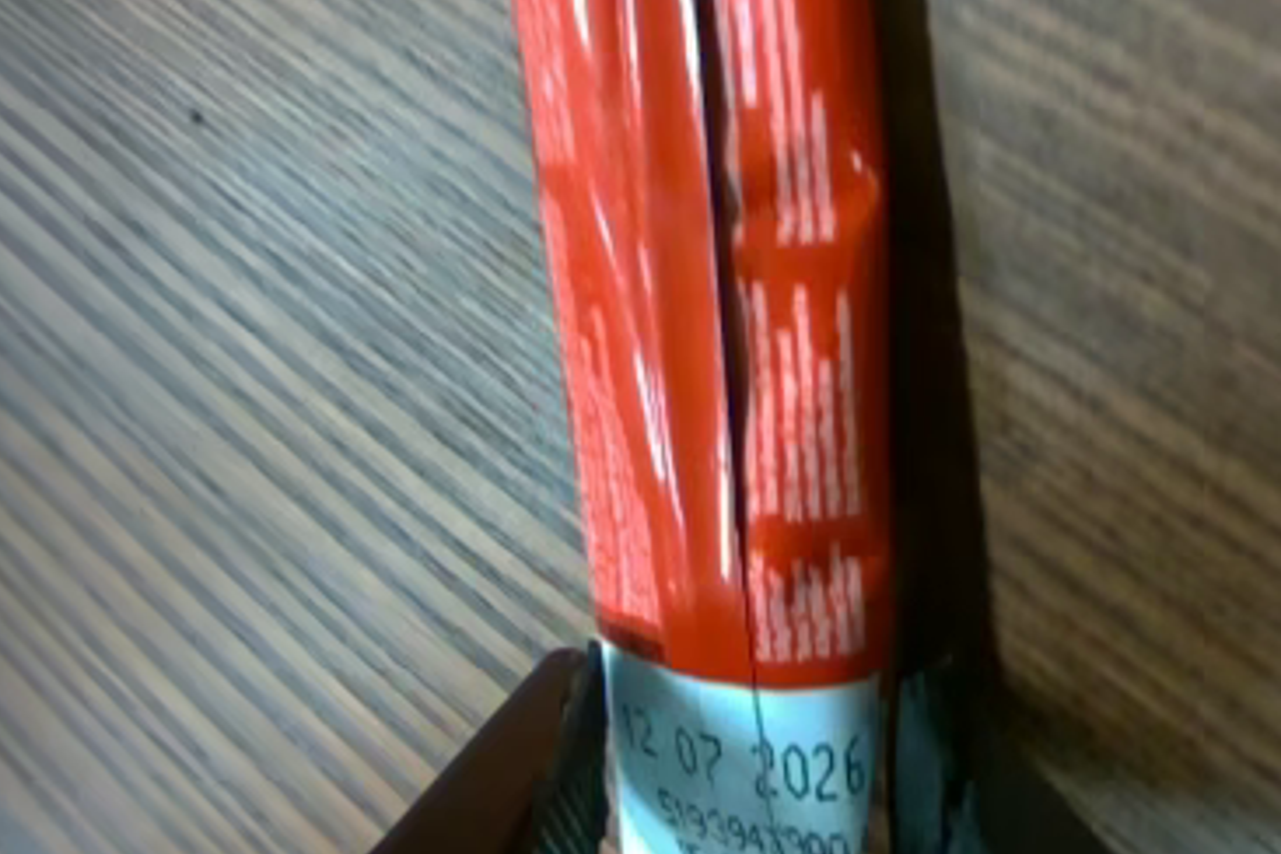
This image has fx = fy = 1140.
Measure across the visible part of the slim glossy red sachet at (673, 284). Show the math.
Actual size ≈ 2.5 cm
Edges: (558, 296), (881, 263)
Apparent size = √((881 − 558)² + (296 − 263)²) = 325 px
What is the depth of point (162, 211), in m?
0.133
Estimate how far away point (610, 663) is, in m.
0.091
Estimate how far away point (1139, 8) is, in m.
0.077
